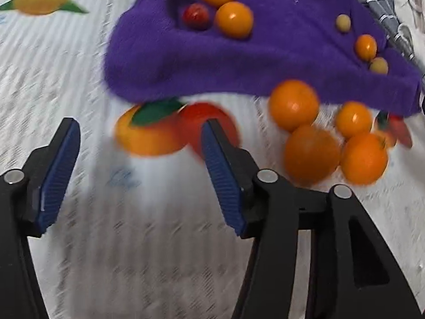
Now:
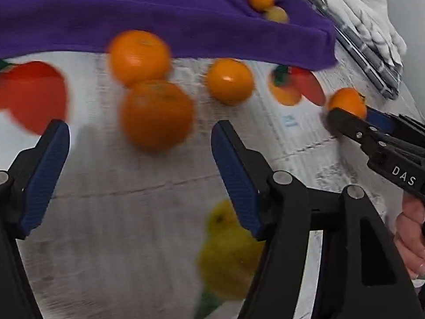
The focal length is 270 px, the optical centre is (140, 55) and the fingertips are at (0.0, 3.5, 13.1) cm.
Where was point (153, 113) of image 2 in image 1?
[316, 155]
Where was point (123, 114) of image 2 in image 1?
[283, 154]
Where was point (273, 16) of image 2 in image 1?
[378, 67]
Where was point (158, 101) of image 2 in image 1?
[319, 145]
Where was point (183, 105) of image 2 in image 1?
[336, 150]
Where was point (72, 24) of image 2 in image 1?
[236, 69]
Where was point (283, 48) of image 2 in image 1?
[386, 97]
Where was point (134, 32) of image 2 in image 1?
[294, 81]
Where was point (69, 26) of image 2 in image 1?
[234, 70]
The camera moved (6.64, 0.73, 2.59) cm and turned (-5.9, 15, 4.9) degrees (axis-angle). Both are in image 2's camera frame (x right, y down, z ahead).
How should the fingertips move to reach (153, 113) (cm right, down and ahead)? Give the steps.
Same point in image 1: (316, 155)
Lens distortion: too large to triangulate
Depth by eye ≈ 13.0 cm
Right of the camera = (x − centre x) × depth / focal length = (153 − 140) × 13.0 / 270 = 0.6 cm
Down from the camera = (y − centre y) × depth / focal length = (113 − 55) × 13.0 / 270 = 2.8 cm
From the fingertips = (right, down, depth) − fingertips = (0.6, 2.8, 13.0) − (0.0, 3.5, 13.1) = (0.6, -0.7, -0.1) cm
If I closed now, would that point be between the fingertips? yes
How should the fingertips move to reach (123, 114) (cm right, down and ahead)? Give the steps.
Same point in image 1: (283, 154)
Lens distortion: too large to triangulate
Depth by eye ≈ 13.9 cm
Right of the camera = (x − centre x) × depth / focal length = (123 − 140) × 13.9 / 270 = -0.9 cm
Down from the camera = (y − centre y) × depth / focal length = (114 − 55) × 13.9 / 270 = 3.0 cm
From the fingertips = (right, down, depth) − fingertips = (-0.9, 3.0, 13.9) − (0.0, 3.5, 13.1) = (-0.9, -0.5, 0.8) cm
If I closed now, would that point be between the fingertips? maybe
